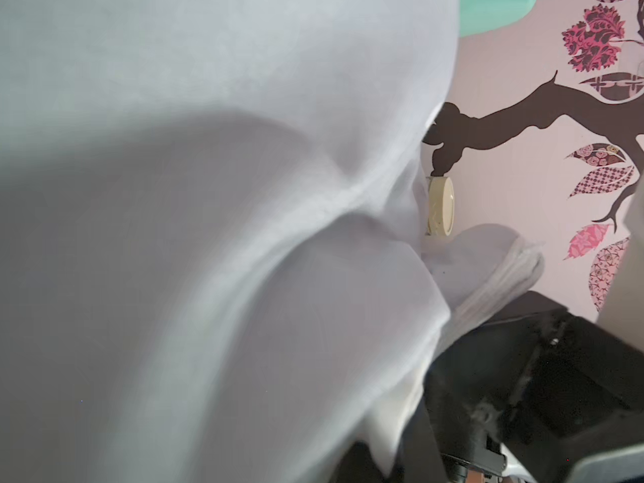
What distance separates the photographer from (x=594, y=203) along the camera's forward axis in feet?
1.536

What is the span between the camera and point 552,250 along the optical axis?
0.518 metres

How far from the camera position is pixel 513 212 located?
0.541 meters

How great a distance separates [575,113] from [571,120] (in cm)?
1.2

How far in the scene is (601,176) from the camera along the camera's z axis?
455mm

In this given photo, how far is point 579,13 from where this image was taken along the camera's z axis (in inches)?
16.83

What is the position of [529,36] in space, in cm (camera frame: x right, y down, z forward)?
(33.3, -30.8, 47.2)

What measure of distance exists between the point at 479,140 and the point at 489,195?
3.67 inches

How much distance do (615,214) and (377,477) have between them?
595 mm

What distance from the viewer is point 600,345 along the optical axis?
0.130 m

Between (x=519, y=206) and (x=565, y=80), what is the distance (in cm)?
19.9

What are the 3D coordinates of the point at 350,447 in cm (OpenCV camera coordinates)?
(0.7, 4.0, 7.3)

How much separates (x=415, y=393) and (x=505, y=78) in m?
0.590

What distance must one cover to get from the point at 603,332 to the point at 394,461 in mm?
122

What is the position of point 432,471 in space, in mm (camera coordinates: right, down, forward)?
(22, 41, 65)

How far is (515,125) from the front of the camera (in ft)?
1.674

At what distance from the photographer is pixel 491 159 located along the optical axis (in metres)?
0.543

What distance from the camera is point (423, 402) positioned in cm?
7.8
